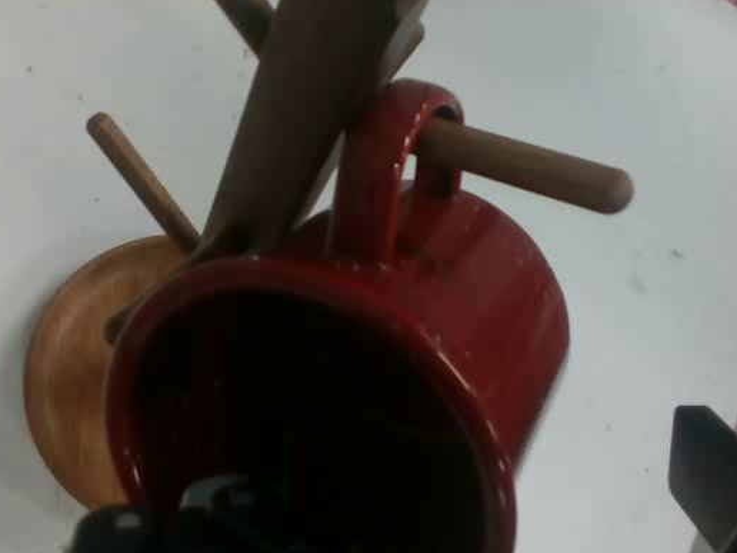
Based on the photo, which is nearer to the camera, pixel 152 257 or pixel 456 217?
pixel 456 217

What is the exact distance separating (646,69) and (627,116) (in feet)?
0.158

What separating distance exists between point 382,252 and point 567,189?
0.040m

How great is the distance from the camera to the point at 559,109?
22.85 inches

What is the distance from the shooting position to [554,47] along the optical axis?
600 mm

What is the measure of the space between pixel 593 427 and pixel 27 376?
303mm

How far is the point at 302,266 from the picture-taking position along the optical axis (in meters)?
0.175

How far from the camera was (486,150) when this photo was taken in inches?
6.98

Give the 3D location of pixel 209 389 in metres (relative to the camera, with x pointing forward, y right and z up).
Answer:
(0.232, -0.043, -0.030)

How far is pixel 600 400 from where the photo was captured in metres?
0.506

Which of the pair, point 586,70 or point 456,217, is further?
point 586,70

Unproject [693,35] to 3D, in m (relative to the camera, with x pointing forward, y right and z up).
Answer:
(0.648, 0.241, 0.180)

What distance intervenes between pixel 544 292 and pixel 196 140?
1.021 ft

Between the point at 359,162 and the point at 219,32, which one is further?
the point at 219,32

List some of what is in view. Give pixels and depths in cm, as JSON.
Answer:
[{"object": "peg", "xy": [532, 170], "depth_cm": 17.2}]

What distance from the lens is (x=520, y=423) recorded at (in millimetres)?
187

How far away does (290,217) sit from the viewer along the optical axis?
0.223 metres

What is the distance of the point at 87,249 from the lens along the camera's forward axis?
1.457 ft
